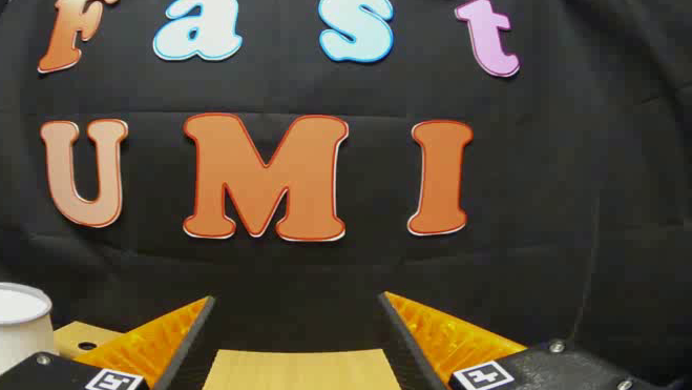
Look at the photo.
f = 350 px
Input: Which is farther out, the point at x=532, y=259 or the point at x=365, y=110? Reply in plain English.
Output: Of the two, the point at x=532, y=259 and the point at x=365, y=110, the farther is the point at x=532, y=259.
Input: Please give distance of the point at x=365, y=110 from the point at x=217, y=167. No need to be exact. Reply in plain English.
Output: The point at x=217, y=167 lies at a distance from the point at x=365, y=110 of about 0.35m.
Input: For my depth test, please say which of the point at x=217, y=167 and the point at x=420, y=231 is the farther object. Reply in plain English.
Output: Measured from the camera, the farther of the point at x=217, y=167 and the point at x=420, y=231 is the point at x=420, y=231.
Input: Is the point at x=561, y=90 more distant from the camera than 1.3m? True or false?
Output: false
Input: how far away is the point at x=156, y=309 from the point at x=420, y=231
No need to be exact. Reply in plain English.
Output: The distance separating the point at x=420, y=231 and the point at x=156, y=309 is roughly 0.65m.
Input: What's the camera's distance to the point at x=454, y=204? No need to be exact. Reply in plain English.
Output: From the look of it, the point at x=454, y=204 is 0.77m from the camera.
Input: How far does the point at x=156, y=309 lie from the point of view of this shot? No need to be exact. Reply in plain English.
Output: The camera is separated from the point at x=156, y=309 by 0.66m.
